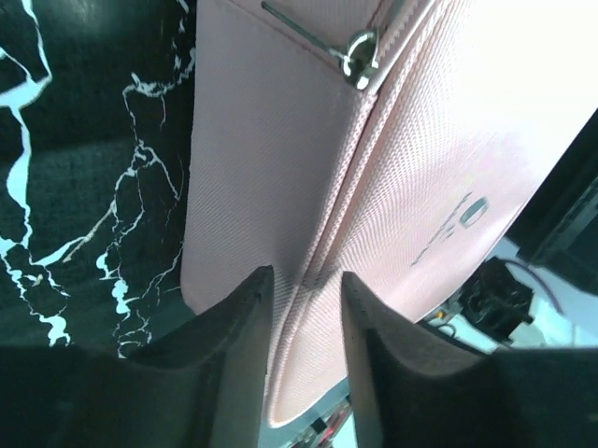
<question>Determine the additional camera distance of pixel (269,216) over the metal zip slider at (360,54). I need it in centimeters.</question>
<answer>~4.8 cm</answer>
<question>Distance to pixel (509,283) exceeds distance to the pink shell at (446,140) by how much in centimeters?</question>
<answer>~38.3 cm</answer>
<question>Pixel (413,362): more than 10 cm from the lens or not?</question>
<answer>no</answer>
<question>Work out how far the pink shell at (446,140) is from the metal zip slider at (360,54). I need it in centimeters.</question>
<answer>~5.5 cm</answer>
